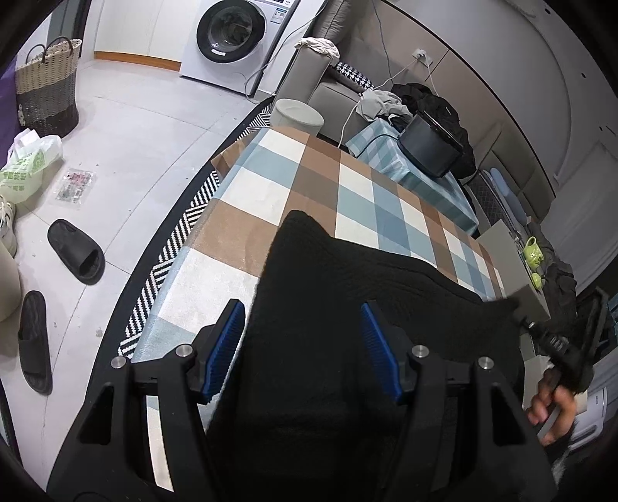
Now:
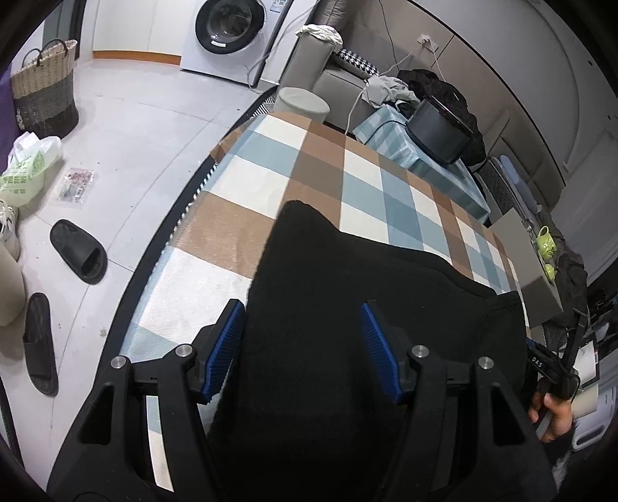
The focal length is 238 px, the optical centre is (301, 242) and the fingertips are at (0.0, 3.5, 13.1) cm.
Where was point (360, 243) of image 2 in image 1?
[355, 249]
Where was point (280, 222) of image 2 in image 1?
[283, 229]
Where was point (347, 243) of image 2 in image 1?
[343, 249]
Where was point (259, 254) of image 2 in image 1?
[265, 256]
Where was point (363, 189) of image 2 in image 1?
[356, 201]
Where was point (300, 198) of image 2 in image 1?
[300, 208]
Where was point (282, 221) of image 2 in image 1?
[285, 229]
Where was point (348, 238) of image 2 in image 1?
[344, 244]
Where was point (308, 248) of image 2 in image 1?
[308, 251]
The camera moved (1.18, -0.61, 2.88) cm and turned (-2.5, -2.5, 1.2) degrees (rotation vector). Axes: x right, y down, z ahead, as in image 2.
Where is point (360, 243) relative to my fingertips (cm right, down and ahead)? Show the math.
Same point in image 1: (355, 249)
Lens distortion: small
Without the rotation = (355, 249) rotated by (2.5, 2.5, -1.2) degrees = (366, 237)
Disparity in x = 366 - 360 = 6 px, too small to triangulate
Estimated depth: about 25.2 cm
Right of the camera: about 6.4 cm
Down from the camera: about 0.1 cm
From the fingertips = (right, down, depth) - fingertips = (6.4, 0.1, 25.2) - (0.0, 3.5, 13.1) = (6.4, -3.4, 12.1) cm
If I closed now, would that point be between the fingertips? no
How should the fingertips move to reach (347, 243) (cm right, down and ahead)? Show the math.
Same point in image 1: (343, 249)
Lens distortion: small
Without the rotation = (343, 249) rotated by (2.5, 2.5, -1.2) degrees = (354, 238)
Disparity in x = 354 - 347 = 7 px, too small to triangulate
Estimated depth: about 24.1 cm
Right of the camera = (x - centre x) * depth / focal length = (347 - 301) * 24.1 / 238 = 4.7 cm
Down from the camera = (y - centre y) * depth / focal length = (243 - 242) * 24.1 / 238 = 0.1 cm
From the fingertips = (right, down, depth) - fingertips = (4.7, 0.1, 24.1) - (0.0, 3.5, 13.1) = (4.7, -3.4, 11.0) cm
If I closed now, would that point be between the fingertips? no
